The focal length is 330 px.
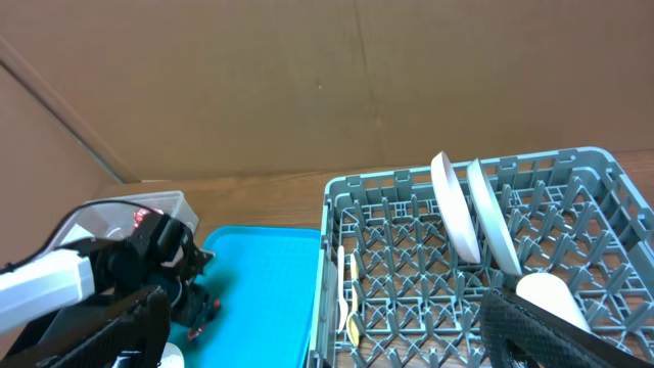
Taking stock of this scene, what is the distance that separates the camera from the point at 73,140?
989 millimetres

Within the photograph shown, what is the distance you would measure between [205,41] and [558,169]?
69.7 centimetres

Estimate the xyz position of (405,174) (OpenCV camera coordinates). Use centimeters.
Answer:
(15.6, -1.6, 63.5)

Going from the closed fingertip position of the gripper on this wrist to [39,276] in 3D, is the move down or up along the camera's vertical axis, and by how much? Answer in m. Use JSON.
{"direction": "down", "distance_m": 0.065}

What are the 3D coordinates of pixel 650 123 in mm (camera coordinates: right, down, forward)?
(591, -108, 596)

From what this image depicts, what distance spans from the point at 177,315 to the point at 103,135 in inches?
25.91

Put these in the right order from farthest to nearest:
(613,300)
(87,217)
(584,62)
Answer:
(87,217) > (584,62) > (613,300)

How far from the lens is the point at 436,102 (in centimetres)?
64.5

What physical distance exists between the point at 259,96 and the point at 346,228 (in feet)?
1.108

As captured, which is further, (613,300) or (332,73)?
(332,73)

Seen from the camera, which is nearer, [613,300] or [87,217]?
[613,300]

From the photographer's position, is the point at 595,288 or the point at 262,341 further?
the point at 262,341

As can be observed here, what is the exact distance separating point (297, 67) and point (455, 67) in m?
0.290

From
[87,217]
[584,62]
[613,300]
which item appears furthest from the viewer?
[87,217]

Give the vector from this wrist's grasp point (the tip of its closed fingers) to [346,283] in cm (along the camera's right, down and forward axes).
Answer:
(4.1, 14.6, 49.8)

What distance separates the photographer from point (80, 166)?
1.007 m

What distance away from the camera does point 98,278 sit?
404mm

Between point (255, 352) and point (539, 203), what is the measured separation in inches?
22.35

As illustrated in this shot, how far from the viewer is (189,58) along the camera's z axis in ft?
2.223

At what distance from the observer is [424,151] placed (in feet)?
2.437

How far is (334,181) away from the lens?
662mm

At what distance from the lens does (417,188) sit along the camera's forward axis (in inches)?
25.68

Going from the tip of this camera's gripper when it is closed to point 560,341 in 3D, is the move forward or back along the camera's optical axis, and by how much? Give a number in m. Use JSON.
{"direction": "back", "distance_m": 0.030}

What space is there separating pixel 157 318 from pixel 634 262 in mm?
655

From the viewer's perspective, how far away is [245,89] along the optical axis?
0.707 meters

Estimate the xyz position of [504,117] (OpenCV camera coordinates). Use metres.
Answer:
(0.350, -0.127, 0.640)

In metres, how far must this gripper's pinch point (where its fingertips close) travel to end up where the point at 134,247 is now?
0.443
